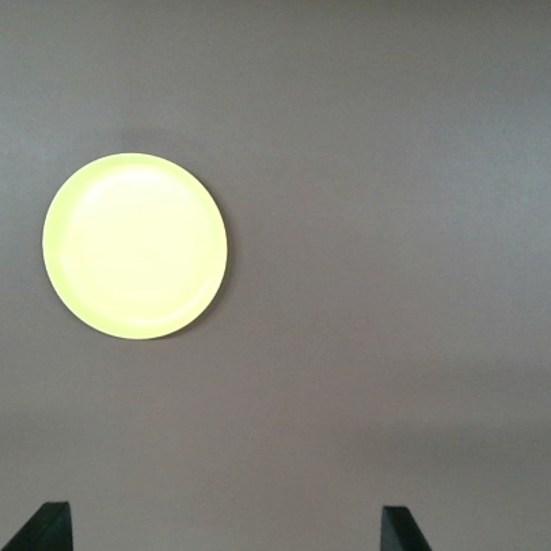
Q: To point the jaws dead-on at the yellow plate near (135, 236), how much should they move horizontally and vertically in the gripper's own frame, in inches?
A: 4.7 inches to the left; 4.3 inches up
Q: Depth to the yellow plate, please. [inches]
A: ~21.1 inches
